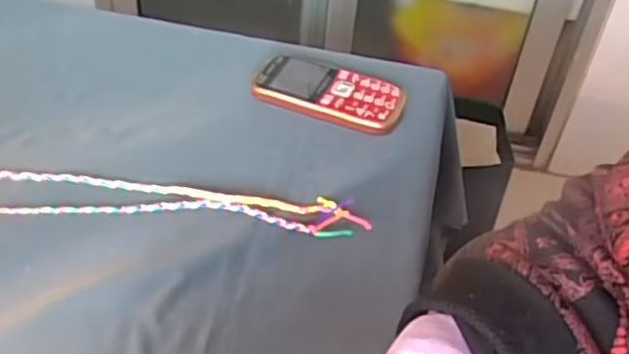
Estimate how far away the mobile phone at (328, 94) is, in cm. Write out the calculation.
Edges: (258, 73), (402, 114)
Physical span across the line of sight ≈ 13.0 cm
Span in pixels = sqrt((402 - 258)^2 + (114 - 73)^2) = 150 px
Focal length ≈ 680 px
Depth = focal length * physical span / span in pixels = 680 * 13.0 / 150 = 58.9 cm
